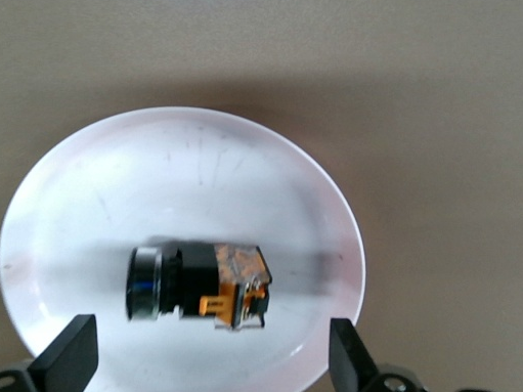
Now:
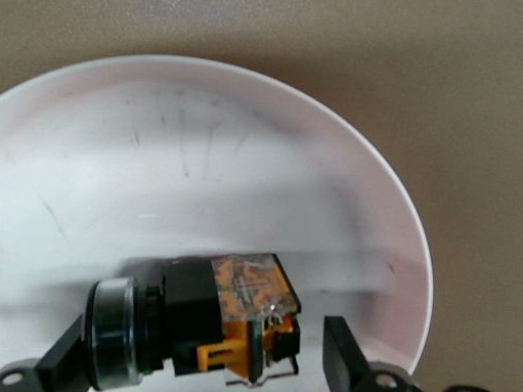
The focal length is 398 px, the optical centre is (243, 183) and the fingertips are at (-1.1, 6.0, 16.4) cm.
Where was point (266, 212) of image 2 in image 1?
[254, 213]
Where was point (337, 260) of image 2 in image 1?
[301, 249]
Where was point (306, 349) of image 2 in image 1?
[272, 310]
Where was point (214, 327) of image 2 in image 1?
[213, 285]
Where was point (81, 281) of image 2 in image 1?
[119, 252]
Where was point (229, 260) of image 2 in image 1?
[226, 246]
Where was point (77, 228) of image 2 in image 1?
[120, 216]
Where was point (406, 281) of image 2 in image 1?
[350, 267]
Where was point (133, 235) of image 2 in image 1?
[159, 222]
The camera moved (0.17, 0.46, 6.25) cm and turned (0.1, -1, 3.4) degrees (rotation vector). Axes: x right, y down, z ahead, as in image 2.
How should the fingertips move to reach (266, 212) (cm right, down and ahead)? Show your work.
In image 1: (254, 213)
Lens distortion: small
With the camera's turn undone = (254, 213) rotated by (-0.1, 1, -3.4) degrees = (263, 213)
Shift in x = 263 - 266 = -3 px, too small to triangulate
Estimated depth: about 14.6 cm
Right of the camera = (x - centre x) * depth / focal length = (266 - 243) * 14.6 / 398 = 0.8 cm
Down from the camera = (y - centre y) * depth / focal length = (212 - 183) * 14.6 / 398 = 1.1 cm
Offset = (right, down, depth) - fingertips = (0.8, 1.1, 14.6) - (-1.1, 6.0, 16.4) = (1.9, -4.9, -1.8) cm
Would the fingertips close on that exact spot? no
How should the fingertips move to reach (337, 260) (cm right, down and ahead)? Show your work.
In image 1: (301, 249)
Lens distortion: small
With the camera's turn undone = (301, 249) rotated by (-0.1, 1, -3.4) degrees = (312, 246)
Shift in x = 312 - 337 = -25 px
Pixels from centre = 312 - 243 = 69 px
Depth = (focal length * move right - pixels from centre * move ahead) / shift = (398 * 0.17 - 69 * 6.25) / (-25) = (67.66 - 431.25) / (-25) = -363.59 / (-25) = 14.5 cm
Right of the camera = (x - centre x) * depth / focal length = (337 - 243) * 14.5 / 398 = 3.4 cm
Down from the camera = (y - centre y) * depth / focal length = (260 - 183) * 14.5 / 398 = 2.8 cm
Offset = (right, down, depth) - fingertips = (3.4, 2.8, 14.5) - (-1.1, 6.0, 16.4) = (4.5, -3.2, -1.9) cm
Would the fingertips close on that exact spot? no
